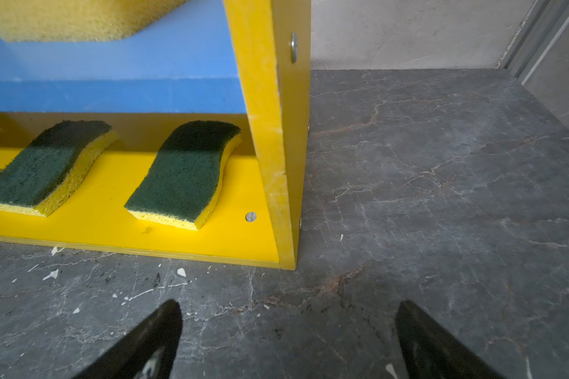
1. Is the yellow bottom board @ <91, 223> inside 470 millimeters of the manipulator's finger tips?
yes
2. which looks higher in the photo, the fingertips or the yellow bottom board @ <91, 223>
the yellow bottom board @ <91, 223>
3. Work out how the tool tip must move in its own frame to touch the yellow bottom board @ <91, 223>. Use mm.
left 178 millimeters; down 34 millimeters; forward 105 millimeters
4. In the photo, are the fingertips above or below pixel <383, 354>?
above
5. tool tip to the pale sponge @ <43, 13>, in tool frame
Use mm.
left 100 millimeters; up 105 millimeters; forward 51 millimeters
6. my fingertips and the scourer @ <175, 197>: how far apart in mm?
137 millimeters
